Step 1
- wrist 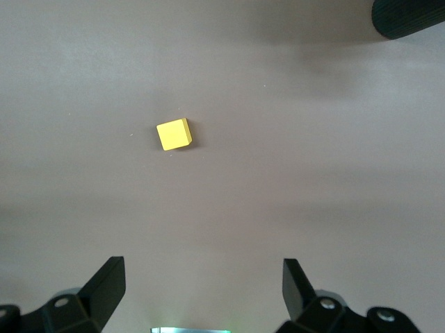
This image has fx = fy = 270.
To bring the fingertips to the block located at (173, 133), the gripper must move 79 millimetres left, 82 millimetres up and 344 millimetres forward.
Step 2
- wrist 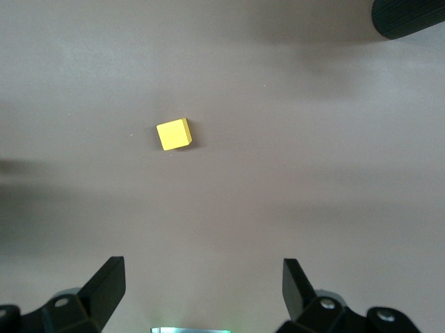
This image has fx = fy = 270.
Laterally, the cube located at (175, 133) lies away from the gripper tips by 77 millimetres left.
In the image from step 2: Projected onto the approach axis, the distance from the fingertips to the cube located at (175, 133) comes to 344 millimetres.
